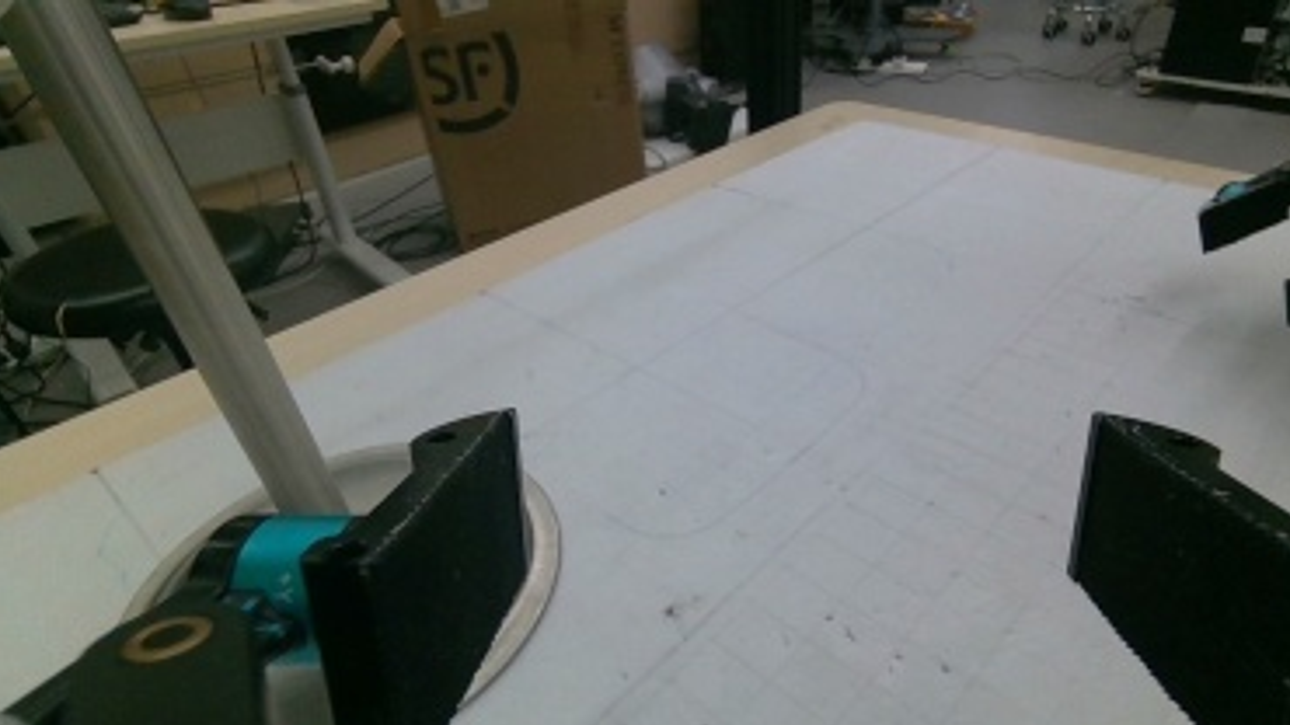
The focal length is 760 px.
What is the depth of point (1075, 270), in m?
0.438
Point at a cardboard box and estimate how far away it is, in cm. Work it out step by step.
Location: (521, 60)
Edges: (426, 125), (634, 100)
Span in the image = sqrt((634 - 426)**2 + (125 - 100)**2) = 209 px
Real span ~ 50.7 cm
Depth = focal length * real span / span in the image = 760 * 50.7 / 209 = 184.4 cm
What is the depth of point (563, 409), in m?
0.346
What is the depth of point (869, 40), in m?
3.387
